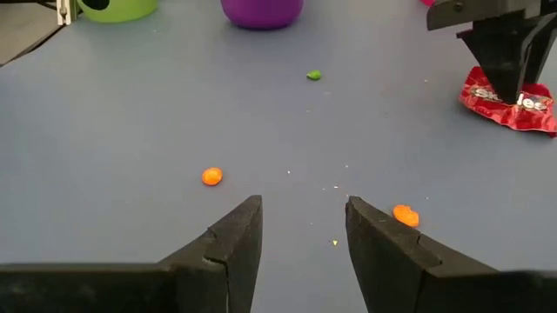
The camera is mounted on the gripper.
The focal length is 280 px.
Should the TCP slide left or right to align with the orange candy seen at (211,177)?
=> left
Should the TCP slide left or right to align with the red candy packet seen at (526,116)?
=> right
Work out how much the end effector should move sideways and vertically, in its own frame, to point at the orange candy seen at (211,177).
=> left by 59 millimeters and down by 28 millimeters
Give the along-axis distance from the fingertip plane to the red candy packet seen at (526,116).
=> about 140 millimeters
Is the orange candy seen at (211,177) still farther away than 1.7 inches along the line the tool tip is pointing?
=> yes
